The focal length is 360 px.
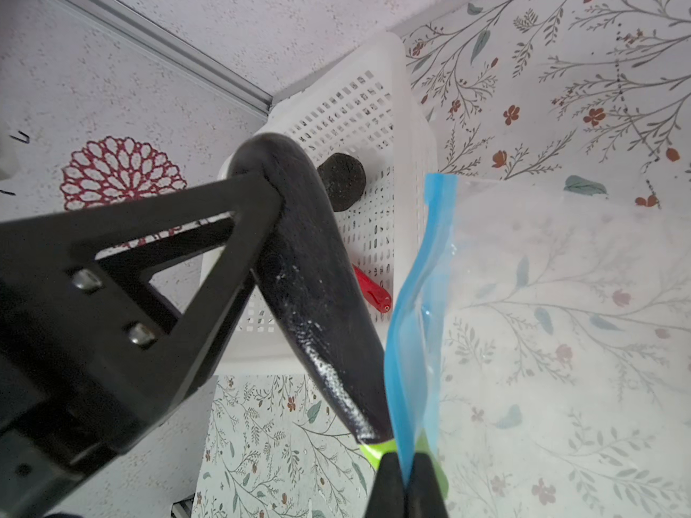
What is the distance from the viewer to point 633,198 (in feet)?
0.722

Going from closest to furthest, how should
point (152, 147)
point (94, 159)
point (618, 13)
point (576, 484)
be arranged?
point (576, 484) → point (618, 13) → point (94, 159) → point (152, 147)

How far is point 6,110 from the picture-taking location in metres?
0.576

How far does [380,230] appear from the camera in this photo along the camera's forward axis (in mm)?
411

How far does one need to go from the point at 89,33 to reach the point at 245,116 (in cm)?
24.2

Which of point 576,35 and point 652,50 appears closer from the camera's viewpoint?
point 652,50

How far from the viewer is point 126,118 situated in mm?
658

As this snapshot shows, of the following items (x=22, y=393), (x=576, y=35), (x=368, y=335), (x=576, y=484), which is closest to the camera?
(x=22, y=393)

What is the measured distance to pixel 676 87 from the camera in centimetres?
21.2

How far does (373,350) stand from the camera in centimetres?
13.8

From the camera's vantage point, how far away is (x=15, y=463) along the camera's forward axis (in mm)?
99

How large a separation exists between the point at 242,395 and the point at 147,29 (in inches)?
22.44

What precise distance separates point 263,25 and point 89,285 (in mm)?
578

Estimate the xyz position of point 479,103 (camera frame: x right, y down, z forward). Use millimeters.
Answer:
(135, -145, 341)

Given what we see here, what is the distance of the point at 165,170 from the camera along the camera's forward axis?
69.0 cm

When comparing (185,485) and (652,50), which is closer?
(652,50)

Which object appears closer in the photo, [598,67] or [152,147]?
[598,67]

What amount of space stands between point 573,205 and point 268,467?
1.555 ft

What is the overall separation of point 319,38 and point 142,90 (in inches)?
12.39

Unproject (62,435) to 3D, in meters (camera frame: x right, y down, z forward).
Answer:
(-0.072, 0.043, 0.106)

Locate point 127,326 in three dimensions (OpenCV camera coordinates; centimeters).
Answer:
(-6.2, 1.9, 11.7)

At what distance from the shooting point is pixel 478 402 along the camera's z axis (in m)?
0.281

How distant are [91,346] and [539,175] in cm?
29.9
